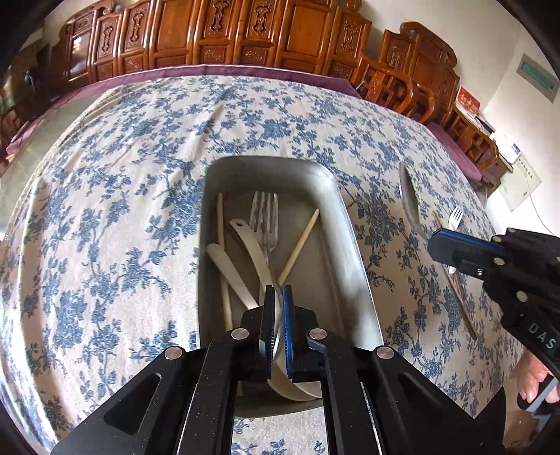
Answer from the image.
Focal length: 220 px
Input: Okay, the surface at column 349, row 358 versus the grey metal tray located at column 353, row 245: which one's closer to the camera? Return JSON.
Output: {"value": "surface at column 349, row 358"}
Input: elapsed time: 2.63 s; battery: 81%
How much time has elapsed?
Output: 2.63 s
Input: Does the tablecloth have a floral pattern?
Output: Yes, the tablecloth has a floral pattern.
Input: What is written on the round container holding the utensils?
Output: The container is rectangular, not round.
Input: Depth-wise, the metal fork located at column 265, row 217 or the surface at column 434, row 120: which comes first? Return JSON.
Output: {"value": "metal fork located at column 265, row 217"}
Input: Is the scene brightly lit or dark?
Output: Brightly lit
